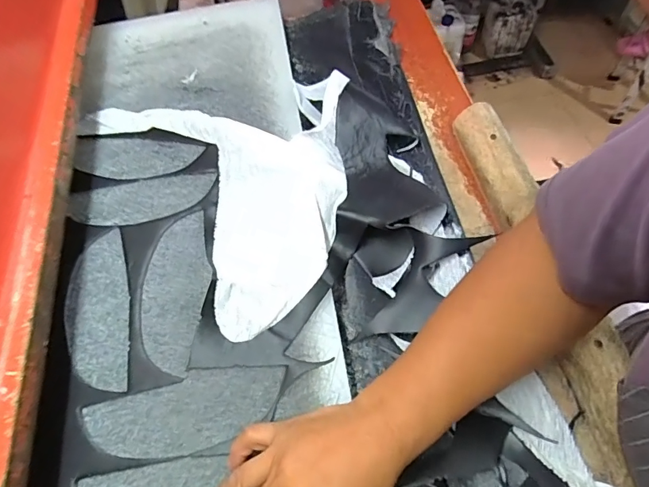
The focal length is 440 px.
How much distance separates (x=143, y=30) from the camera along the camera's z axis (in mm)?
646

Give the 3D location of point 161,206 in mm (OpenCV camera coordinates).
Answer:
(-181, -41, 488)

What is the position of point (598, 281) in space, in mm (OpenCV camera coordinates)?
(177, 25, 286)

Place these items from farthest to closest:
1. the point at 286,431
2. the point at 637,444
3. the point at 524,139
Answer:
the point at 524,139 > the point at 286,431 > the point at 637,444

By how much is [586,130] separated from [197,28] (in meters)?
1.694

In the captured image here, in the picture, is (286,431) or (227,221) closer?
(286,431)

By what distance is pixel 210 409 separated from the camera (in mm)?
377

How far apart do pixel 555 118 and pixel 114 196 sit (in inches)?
73.43

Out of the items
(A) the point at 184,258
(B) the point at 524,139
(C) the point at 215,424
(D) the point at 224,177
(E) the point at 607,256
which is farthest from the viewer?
(B) the point at 524,139

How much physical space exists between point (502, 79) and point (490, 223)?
1805mm

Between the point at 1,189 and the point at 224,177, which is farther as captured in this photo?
the point at 224,177

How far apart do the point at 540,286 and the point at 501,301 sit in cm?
3.1

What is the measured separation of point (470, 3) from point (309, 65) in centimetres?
165.6

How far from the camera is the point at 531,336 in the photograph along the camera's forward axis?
325 mm

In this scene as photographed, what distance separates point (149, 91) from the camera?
0.581 m

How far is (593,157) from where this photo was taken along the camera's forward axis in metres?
0.286

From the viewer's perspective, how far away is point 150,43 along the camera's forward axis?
62.9cm

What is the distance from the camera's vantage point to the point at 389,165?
51.6 centimetres

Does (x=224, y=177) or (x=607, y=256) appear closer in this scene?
(x=607, y=256)

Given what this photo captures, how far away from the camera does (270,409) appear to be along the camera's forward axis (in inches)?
14.64

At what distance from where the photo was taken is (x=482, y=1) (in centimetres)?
195.1

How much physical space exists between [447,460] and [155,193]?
397 mm

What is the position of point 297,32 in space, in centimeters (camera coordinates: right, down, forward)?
(-4.1, -32.1, 67.0)
